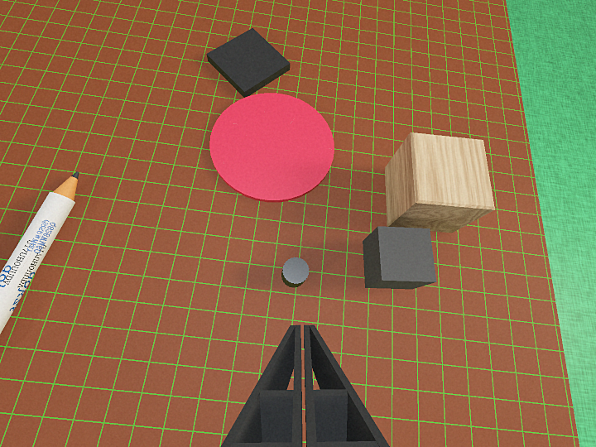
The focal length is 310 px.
Input: what depth is the spot at pixel [557, 370] at
Output: approximately 0.211 m
Input: In terms of distance from the camera, does the block at [398, 258] exceed the coaster at [271, 147]? Answer yes or no.
Output: no
Input: Check whether the distance from the camera to the cube at [438, 183] exceeds 0.1 m. Answer yes or no.
Output: yes
Input: Depth reading at the marker at [35, 247]?
Output: approximately 0.194 m
Input: In terms of distance from the camera, does the tile at [248, 62] exceed the spot at pixel [103, 175]? Answer yes or no.
Output: yes
